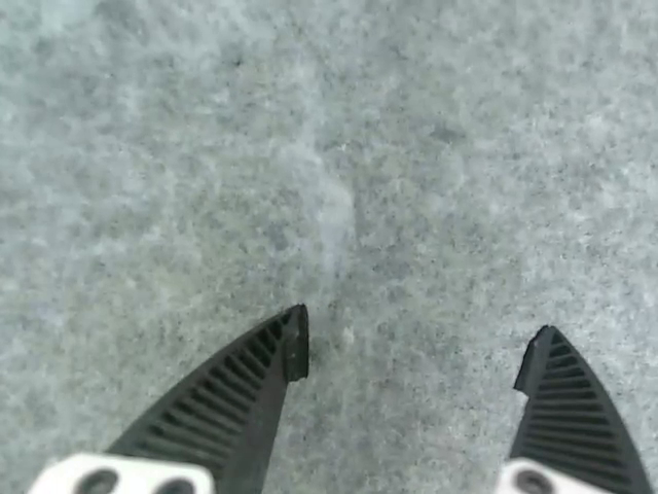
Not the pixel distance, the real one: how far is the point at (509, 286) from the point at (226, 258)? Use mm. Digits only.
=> 87
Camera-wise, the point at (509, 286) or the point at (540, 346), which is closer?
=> point at (540, 346)
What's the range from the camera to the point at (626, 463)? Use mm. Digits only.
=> 79
